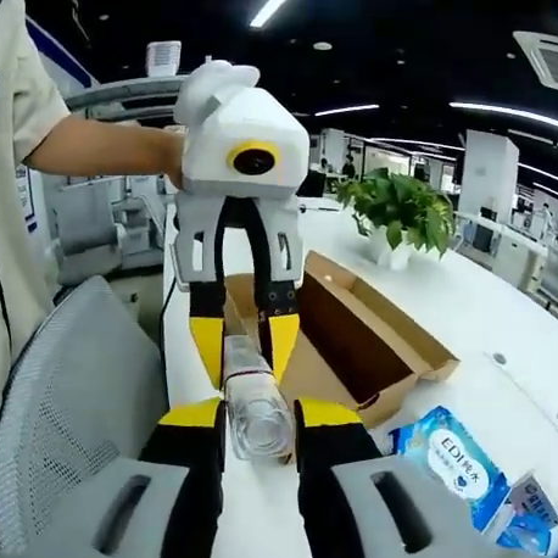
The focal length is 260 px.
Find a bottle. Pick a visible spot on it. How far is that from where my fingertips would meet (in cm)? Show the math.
Where the fingertips would meet: at (281, 392), depth ≈ 12.8 cm
Bottle: at (251, 380), depth ≈ 12.4 cm
Ahead = object depth - fingertip depth = 12.4 - 12.8 = -0.4 cm
Right of the fingertips ≈ -1.5 cm
Down from the fingertips ≈ -0.9 cm
Distance = sqrt(ahead^2 + right^2 + down^2) = sqrt((-0.4)^2 + (-1.5)^2 + (-0.9)^2) = 1.8 cm
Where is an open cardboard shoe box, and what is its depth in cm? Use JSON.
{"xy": [368, 341], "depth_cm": 31.0}
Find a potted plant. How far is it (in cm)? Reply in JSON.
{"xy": [400, 216], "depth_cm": 59.4}
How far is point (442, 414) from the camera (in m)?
0.230
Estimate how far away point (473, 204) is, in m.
3.519
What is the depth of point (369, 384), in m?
0.302
